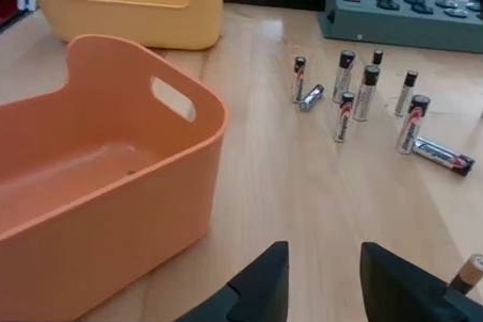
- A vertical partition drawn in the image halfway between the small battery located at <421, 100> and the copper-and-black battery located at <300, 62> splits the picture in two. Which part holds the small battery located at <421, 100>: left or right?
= right
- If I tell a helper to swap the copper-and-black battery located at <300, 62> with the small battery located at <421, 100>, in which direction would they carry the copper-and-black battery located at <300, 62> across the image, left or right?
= right
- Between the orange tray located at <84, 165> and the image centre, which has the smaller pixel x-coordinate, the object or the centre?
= the object
